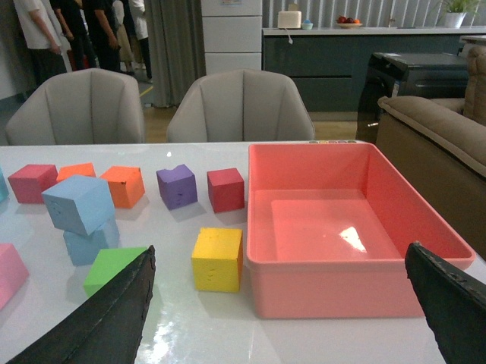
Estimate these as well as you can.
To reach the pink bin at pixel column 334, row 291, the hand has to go right.
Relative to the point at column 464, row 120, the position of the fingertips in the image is lower.
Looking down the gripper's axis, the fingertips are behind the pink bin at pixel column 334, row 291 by 16.0 cm.
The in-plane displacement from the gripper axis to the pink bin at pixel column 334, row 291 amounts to 9.5 cm to the right and 20.6 cm down.
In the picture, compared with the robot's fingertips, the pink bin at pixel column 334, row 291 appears lower.
